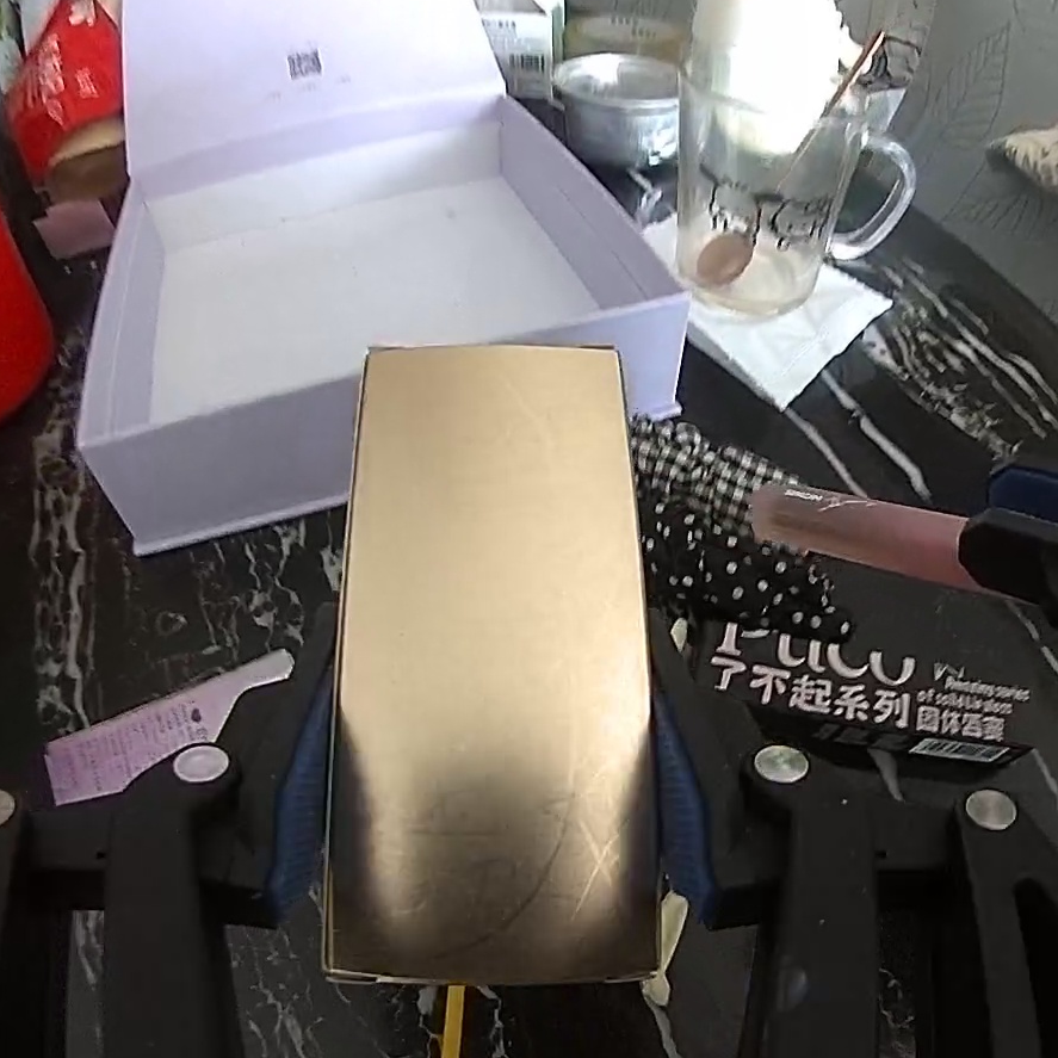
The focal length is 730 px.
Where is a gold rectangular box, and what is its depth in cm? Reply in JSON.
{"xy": [495, 654], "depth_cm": 9.9}
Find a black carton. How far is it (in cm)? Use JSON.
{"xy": [857, 678], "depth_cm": 18.7}
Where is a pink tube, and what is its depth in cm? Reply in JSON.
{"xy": [868, 523], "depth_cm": 14.6}
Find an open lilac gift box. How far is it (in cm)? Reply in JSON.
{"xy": [271, 464], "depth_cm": 24.5}
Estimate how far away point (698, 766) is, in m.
0.080
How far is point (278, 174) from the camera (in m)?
0.388
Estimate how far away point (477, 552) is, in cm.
10.7
